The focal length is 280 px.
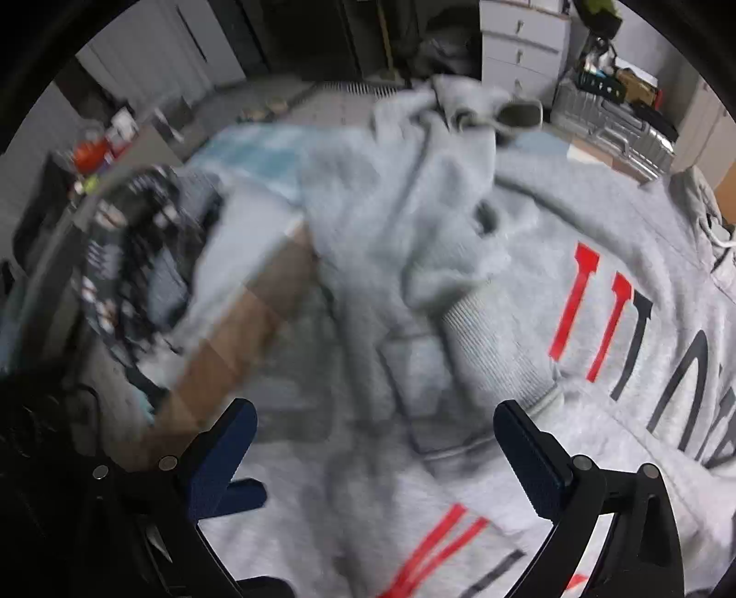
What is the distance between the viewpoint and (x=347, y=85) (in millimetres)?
1146

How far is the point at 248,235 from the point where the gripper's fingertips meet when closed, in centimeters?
16.2

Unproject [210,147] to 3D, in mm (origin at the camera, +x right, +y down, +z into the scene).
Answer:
(-335, -345, 425)

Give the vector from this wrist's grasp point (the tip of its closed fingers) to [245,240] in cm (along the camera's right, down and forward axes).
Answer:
(-10.3, -9.7, 7.0)

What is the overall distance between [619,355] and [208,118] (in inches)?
87.17

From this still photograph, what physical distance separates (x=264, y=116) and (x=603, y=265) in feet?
5.168

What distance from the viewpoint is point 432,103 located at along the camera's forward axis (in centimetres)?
22.6

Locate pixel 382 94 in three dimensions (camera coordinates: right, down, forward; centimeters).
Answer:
(2.6, -105.8, 104.2)

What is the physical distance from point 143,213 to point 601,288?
0.374 m

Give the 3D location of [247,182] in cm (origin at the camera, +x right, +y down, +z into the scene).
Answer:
(-13.4, -14.0, 24.9)

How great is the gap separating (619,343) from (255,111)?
1.733 meters

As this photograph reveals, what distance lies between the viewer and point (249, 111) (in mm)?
1161

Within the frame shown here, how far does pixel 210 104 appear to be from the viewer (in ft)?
4.753

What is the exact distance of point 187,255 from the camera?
21.4 centimetres

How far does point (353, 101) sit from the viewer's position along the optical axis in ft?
3.420

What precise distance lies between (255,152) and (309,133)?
91 millimetres

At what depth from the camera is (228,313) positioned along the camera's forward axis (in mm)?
177

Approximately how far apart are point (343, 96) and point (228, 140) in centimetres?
101.6

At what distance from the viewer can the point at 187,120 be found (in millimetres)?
855

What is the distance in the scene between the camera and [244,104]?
4.118 ft
